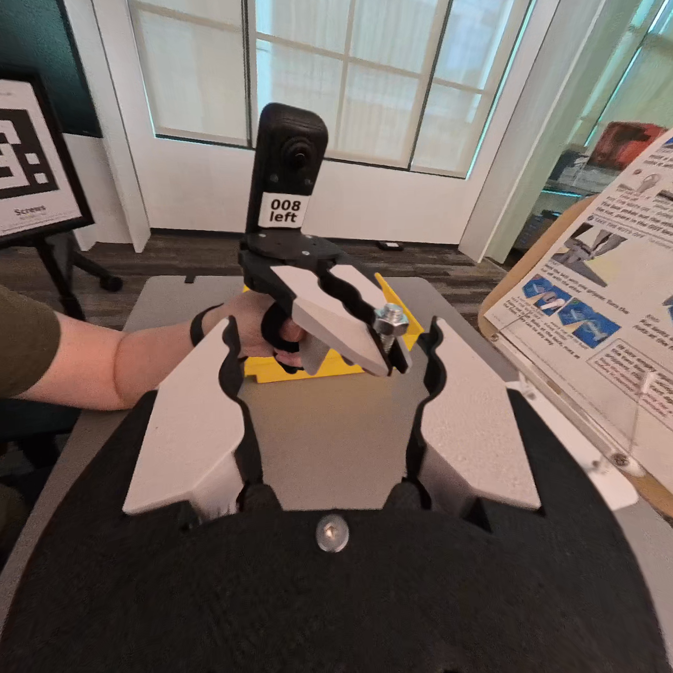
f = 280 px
Has point (41, 13) got more than 0.5 m of space between it and the camera? Answer yes or no.
=> Yes
How far is point (593, 68) from me, looking through this camera? A rough figure will do.
=> Roughly 2.36 m
depth from camera for point (439, 59)
A rough figure will do.
=> Roughly 2.39 m
Okay, point (595, 439) versus point (505, 343): which one's closer to the camera?
=> Point (595, 439)
